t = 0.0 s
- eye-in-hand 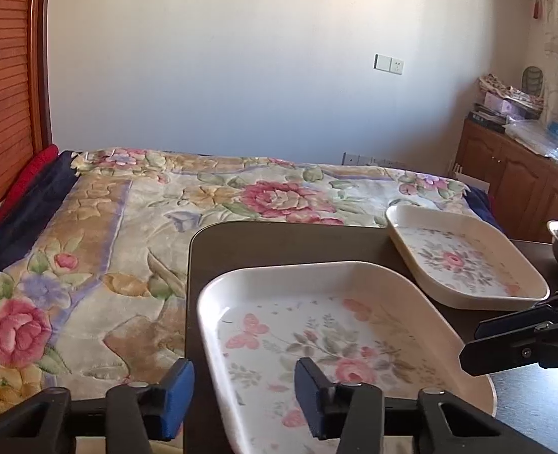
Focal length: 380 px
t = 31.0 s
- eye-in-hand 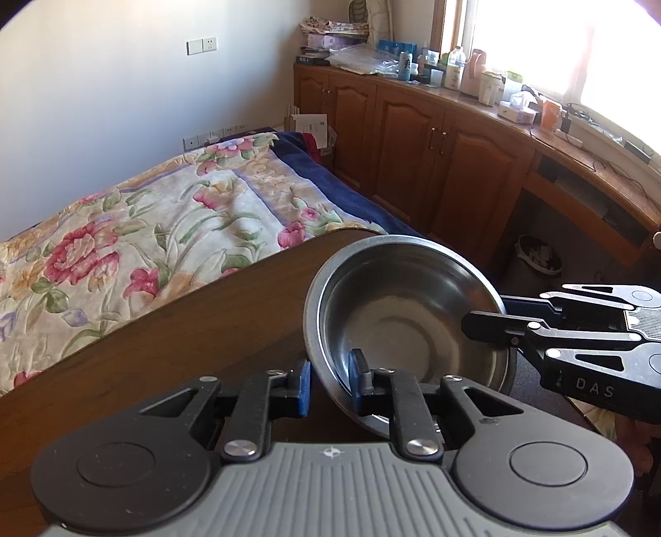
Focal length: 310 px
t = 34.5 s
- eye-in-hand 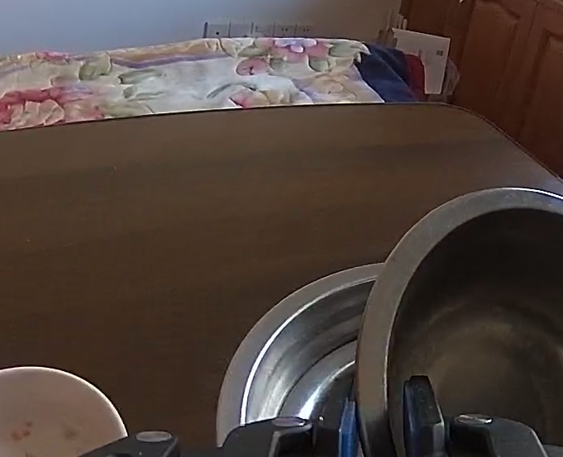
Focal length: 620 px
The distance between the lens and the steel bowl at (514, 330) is 20 cm.
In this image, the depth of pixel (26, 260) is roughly 32 cm.
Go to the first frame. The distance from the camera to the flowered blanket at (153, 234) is 77 cm.
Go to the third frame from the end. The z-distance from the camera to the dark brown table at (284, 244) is 31 cm.
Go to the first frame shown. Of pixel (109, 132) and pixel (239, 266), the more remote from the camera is pixel (109, 132).
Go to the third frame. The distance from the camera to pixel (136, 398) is 25 cm.
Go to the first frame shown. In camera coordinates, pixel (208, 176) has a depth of 114 cm.
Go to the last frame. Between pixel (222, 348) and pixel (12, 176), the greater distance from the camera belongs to pixel (12, 176).
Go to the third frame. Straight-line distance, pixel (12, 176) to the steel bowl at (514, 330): 33 cm.
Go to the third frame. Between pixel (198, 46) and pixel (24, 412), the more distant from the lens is pixel (198, 46).
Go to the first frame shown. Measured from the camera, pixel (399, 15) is 176 cm away.
